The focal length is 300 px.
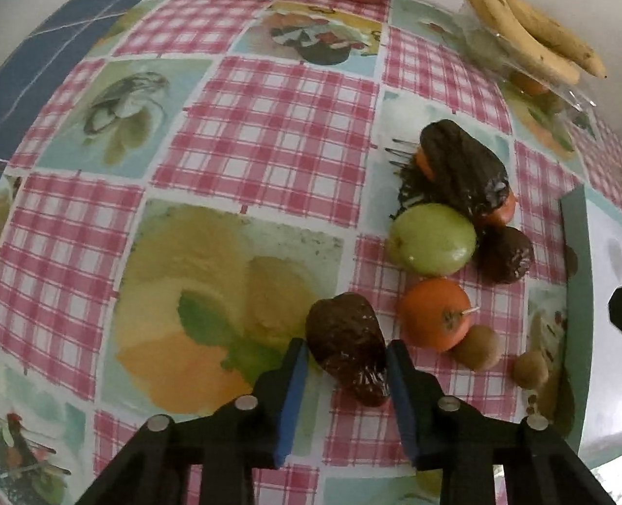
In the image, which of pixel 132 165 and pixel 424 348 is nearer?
pixel 424 348

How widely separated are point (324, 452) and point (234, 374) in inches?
2.26

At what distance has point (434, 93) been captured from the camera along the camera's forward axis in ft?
0.65

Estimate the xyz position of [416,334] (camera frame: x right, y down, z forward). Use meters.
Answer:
(0.047, 0.037, 0.126)

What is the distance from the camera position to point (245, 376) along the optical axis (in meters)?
0.13

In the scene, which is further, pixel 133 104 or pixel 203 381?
pixel 133 104

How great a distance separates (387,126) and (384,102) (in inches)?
0.91

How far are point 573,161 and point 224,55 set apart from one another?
0.34 m

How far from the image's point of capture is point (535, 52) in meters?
0.18

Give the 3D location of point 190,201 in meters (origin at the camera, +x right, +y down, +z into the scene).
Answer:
(-0.065, -0.027, 0.151)

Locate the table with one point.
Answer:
[261, 130]

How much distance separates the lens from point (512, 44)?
18.1 cm

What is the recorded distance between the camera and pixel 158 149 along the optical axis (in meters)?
0.16

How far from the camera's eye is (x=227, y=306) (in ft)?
0.45

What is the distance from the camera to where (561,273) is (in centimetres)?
17.0

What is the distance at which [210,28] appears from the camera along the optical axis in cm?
19.7

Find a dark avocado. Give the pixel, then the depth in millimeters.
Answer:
(346, 354), 110 millimeters

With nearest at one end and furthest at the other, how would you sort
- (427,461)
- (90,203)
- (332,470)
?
(427,461), (332,470), (90,203)

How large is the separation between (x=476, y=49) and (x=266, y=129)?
0.759 feet
